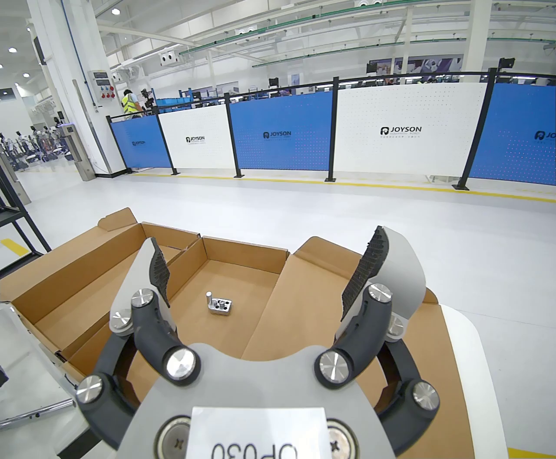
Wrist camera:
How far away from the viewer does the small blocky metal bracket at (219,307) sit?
The small blocky metal bracket at (219,307) is at a depth of 14.8 inches.
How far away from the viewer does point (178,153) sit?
Point (178,153) is at a depth of 129.9 inches.
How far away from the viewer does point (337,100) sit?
Point (337,100) is at a depth of 77.9 inches.
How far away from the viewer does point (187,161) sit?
Point (187,161) is at a depth of 129.7 inches.
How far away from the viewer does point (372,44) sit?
Point (372,44) is at a depth of 187.6 inches.
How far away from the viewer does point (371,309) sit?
Point (371,309) is at a depth of 2.8 inches.
